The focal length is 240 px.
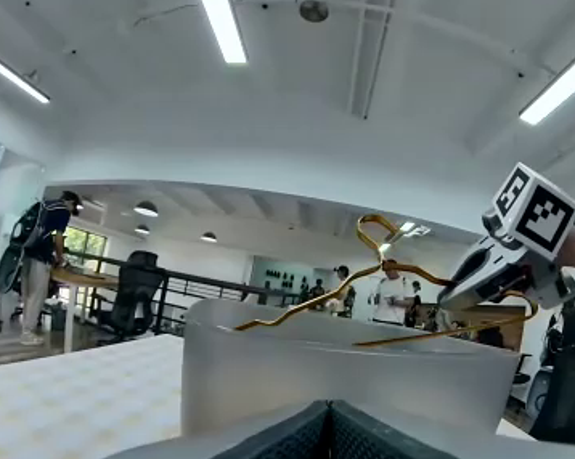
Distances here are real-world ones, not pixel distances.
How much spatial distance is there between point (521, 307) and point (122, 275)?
5905 millimetres

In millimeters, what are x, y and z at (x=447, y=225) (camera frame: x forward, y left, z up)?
(3114, -2295, 147)

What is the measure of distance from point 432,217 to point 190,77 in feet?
14.615

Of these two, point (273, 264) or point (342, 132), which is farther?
point (273, 264)

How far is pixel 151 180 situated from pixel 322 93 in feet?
9.914

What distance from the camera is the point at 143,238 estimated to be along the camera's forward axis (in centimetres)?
646.6

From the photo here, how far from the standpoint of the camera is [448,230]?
319.9 centimetres

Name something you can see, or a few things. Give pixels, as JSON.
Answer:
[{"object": "tub wall", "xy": [294, 374]}]

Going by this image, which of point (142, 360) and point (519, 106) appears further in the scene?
point (519, 106)

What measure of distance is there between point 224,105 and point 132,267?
2939 mm

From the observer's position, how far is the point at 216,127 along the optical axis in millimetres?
3987

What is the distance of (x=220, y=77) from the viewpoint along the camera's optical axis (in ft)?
12.405

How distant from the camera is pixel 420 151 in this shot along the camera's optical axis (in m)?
3.432

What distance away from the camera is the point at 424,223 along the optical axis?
3283 millimetres

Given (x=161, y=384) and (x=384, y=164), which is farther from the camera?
(x=384, y=164)

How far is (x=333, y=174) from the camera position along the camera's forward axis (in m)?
3.551

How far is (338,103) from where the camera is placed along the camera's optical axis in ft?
12.137

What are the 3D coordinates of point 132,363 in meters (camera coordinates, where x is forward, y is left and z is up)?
(0.615, 0.486, -0.376)
